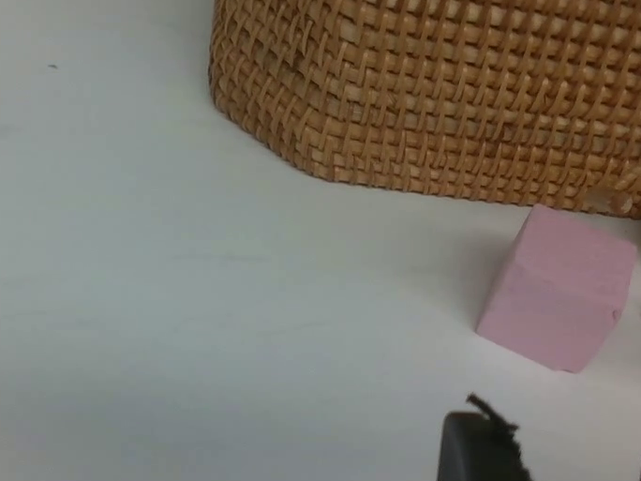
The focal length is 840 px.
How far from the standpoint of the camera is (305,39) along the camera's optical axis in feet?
0.949

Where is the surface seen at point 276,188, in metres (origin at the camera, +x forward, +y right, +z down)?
(0.306, -0.016, -0.019)

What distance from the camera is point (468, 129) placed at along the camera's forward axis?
30.8 centimetres

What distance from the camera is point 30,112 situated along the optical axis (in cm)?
30.6

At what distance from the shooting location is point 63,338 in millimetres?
234

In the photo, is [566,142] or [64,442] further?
[566,142]

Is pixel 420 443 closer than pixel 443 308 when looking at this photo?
Yes

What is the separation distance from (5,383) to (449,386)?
0.418 feet

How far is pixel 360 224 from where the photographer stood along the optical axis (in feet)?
0.988

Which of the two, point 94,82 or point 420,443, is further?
point 94,82

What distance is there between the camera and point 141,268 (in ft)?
0.858

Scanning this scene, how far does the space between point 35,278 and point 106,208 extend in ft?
0.129

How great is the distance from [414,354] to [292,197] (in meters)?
0.077

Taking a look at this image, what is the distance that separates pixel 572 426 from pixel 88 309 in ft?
0.478

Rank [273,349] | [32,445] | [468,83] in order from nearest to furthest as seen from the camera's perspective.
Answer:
1. [32,445]
2. [273,349]
3. [468,83]

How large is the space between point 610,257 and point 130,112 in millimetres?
177

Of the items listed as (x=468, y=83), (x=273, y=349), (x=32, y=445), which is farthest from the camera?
(x=468, y=83)

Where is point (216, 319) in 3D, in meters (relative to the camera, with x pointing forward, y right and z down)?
(0.253, -0.031, 0.024)

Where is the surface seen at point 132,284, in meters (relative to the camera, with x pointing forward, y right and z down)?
(0.255, -0.058, 0.014)

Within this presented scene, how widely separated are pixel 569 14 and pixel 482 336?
106mm

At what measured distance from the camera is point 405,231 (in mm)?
304

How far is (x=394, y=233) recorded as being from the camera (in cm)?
30.2

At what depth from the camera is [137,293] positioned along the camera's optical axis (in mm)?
253
